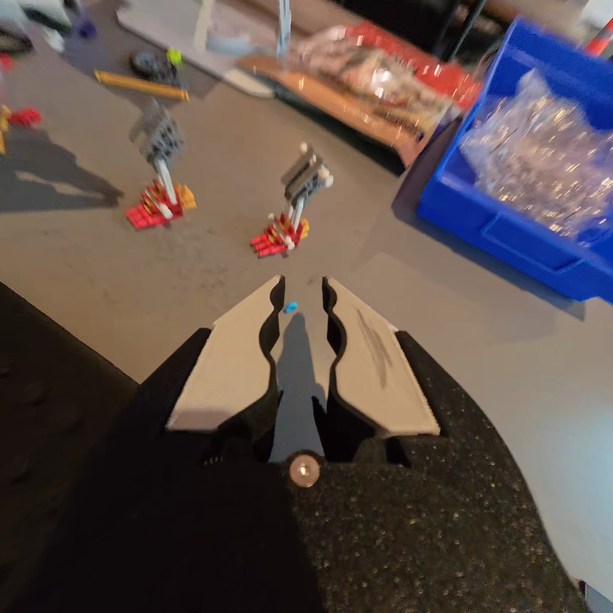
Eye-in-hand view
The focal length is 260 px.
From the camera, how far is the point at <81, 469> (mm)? 114
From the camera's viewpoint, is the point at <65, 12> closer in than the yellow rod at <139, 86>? yep
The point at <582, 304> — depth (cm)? 26.2
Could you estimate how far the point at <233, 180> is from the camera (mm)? 241
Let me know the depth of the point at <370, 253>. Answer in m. 0.236
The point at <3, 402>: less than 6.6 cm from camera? nope
